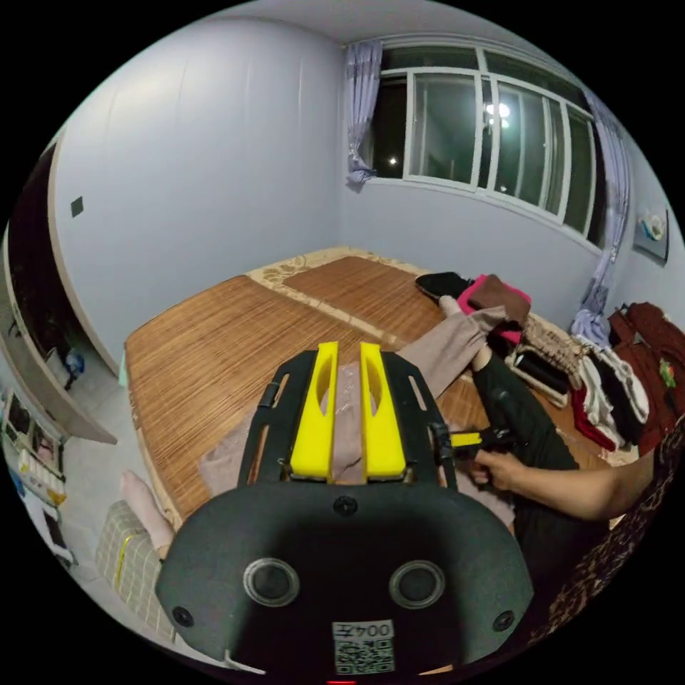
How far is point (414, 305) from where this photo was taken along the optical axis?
103.3cm

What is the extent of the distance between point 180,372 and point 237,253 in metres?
1.538

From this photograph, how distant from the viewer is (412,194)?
5.850 feet

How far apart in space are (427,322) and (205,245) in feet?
6.237

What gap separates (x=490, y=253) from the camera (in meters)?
1.577

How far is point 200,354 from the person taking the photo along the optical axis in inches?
27.66

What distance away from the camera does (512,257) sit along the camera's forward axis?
56.82 inches

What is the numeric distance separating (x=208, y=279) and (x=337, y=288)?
1366 mm

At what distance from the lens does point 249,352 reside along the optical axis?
727 mm

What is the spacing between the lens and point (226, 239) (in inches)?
60.05

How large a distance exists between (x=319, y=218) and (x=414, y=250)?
1.256 meters

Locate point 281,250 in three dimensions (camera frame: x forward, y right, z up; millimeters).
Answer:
(2052, -739, 1119)

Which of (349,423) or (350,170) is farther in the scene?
(350,170)

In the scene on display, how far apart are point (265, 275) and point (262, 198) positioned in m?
1.109

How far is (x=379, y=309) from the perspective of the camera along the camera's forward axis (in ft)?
3.204

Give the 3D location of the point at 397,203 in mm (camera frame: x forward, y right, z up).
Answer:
(1930, 588, 1690)

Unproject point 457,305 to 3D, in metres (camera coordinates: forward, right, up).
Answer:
(0.677, 0.413, 0.163)

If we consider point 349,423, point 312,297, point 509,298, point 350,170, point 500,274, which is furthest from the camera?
point 350,170

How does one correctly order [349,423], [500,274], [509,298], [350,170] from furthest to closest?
[350,170], [500,274], [509,298], [349,423]

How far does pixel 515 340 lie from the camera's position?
63.6 cm

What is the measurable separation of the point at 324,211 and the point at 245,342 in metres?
2.288

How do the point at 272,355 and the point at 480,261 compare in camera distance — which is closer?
the point at 272,355

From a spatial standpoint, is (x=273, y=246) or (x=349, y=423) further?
(x=273, y=246)
